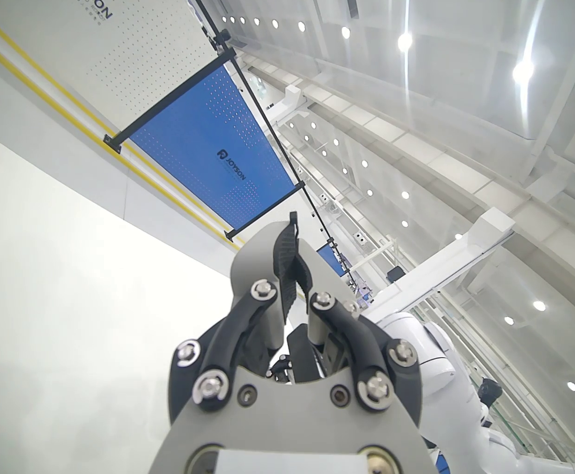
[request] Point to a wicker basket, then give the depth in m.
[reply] No wicker basket in view.
